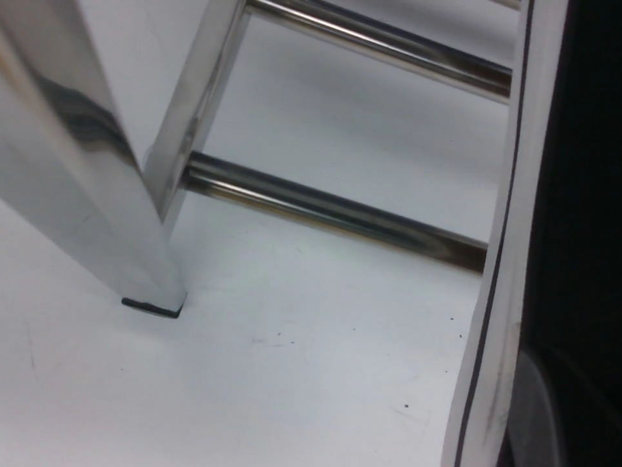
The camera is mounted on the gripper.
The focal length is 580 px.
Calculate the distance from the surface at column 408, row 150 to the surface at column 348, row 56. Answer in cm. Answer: Around 5.2 cm.
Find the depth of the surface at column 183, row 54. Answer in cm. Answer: Its depth is about 26.0 cm.
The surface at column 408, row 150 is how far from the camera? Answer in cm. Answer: It's 26.6 cm away.
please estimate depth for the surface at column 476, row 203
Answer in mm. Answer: 264 mm.
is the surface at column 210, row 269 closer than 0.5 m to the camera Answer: yep
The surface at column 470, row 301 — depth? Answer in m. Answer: 0.252 m from the camera.
